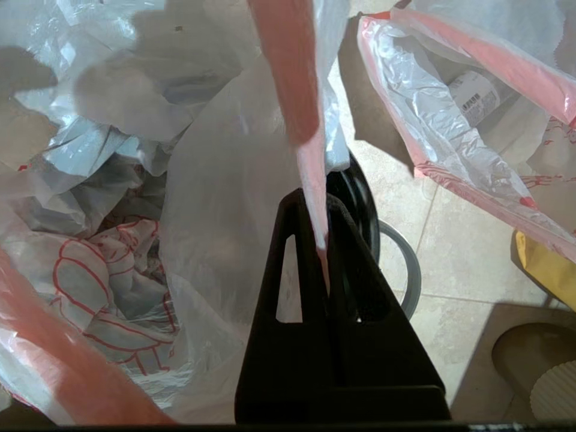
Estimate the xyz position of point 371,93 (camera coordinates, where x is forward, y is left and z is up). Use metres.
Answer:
(0.524, -0.112, 0.165)

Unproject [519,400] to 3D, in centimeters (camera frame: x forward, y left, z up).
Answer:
(76.1, -45.7, -36.5)

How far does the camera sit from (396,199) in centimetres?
58.1

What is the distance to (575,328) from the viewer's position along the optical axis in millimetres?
702

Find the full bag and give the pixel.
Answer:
(495, 155)

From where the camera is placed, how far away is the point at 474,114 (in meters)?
0.492

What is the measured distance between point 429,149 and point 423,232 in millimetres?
236

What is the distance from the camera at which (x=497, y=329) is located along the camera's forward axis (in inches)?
27.37

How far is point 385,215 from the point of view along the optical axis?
0.590 metres

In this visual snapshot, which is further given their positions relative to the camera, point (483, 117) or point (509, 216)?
point (483, 117)

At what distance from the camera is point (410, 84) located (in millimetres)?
441

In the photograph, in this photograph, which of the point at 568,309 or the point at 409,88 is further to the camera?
the point at 568,309

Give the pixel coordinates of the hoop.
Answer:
[410, 263]

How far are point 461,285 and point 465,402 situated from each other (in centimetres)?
25.8

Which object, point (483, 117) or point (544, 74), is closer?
point (544, 74)

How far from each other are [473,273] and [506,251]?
0.065 meters

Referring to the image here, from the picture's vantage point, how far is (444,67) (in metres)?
0.495

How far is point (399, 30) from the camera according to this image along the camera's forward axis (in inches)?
16.43

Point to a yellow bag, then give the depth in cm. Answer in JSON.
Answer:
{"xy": [573, 288], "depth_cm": 55.0}

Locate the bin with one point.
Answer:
[359,203]

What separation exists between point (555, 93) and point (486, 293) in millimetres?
447
